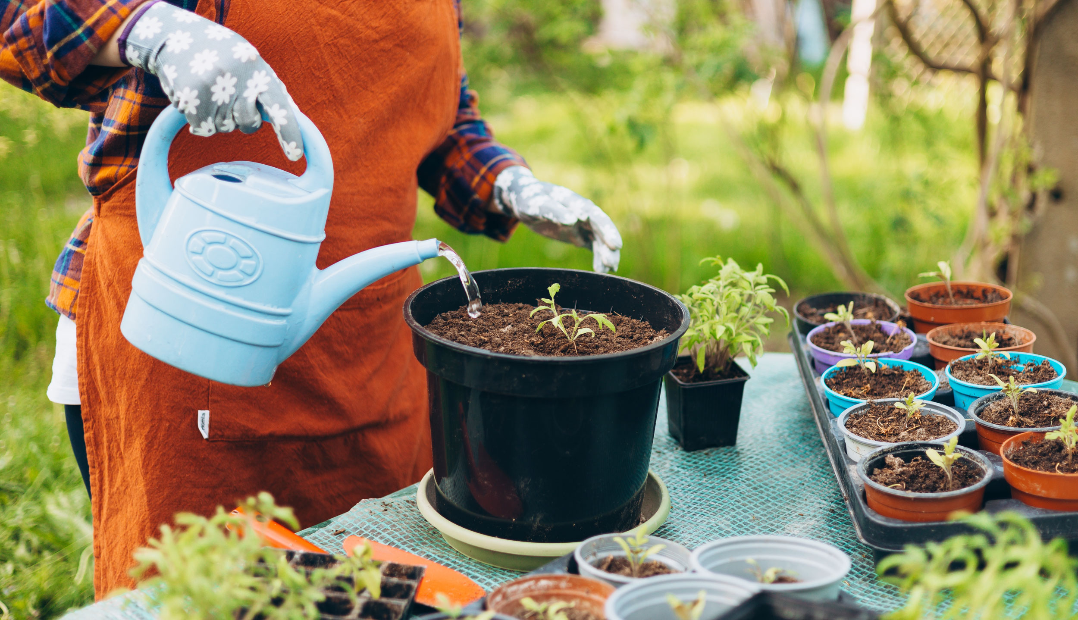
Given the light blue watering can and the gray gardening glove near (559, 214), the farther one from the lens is the gray gardening glove.
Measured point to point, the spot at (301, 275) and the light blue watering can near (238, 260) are 6.6 centimetres apart.
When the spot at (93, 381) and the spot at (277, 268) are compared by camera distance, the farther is the spot at (93, 381).
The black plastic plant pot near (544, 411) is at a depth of 99.3 centimetres.
